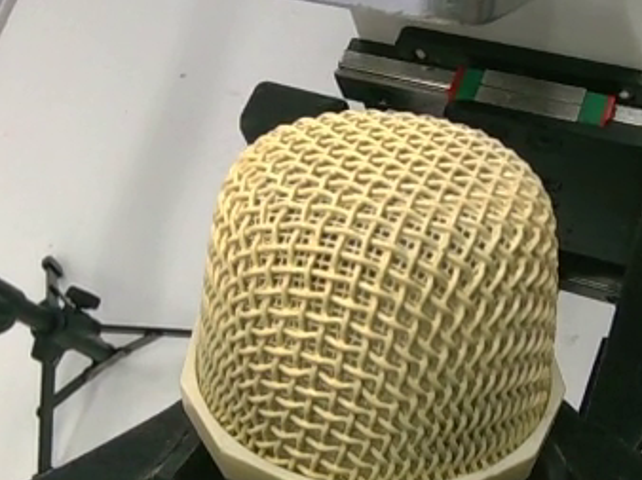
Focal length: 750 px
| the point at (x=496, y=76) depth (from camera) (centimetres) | 14 |
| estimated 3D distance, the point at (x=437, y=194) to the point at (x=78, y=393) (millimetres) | 519 |
